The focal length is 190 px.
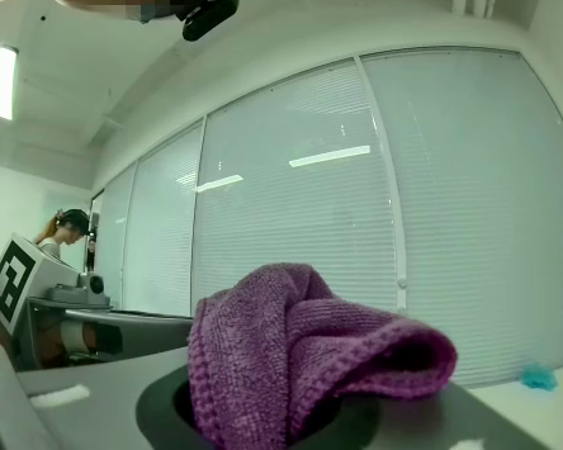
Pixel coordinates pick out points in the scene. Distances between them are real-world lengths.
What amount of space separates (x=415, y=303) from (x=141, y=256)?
6.205ft

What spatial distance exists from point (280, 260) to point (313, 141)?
1.999 feet

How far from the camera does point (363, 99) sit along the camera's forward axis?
2.793ft

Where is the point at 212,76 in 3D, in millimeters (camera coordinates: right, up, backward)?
(-580, 1318, -1413)

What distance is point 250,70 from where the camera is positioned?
3.999 feet

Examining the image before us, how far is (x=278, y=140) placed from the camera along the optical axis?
1.015 m

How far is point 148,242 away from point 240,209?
0.964 meters

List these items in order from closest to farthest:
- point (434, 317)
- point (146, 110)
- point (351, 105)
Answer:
point (434, 317)
point (351, 105)
point (146, 110)

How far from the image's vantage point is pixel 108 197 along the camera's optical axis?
6.801 ft

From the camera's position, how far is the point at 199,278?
3.521 ft

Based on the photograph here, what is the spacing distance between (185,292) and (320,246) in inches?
35.16

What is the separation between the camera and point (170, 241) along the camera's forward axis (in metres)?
1.245

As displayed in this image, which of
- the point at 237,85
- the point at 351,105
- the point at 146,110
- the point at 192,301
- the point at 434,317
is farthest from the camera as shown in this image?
the point at 146,110

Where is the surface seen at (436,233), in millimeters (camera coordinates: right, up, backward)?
(599, -23, -635)

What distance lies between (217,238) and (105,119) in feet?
8.539

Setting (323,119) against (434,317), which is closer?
(434,317)

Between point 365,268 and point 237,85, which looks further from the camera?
point 237,85

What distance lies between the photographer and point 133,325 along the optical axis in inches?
3.69

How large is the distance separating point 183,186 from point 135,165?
3.642ft

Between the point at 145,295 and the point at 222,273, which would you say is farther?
the point at 145,295

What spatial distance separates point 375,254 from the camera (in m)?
0.721

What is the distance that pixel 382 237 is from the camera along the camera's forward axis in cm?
72.3

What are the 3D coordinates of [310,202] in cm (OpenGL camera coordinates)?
(13.1, 10.5, -87.8)
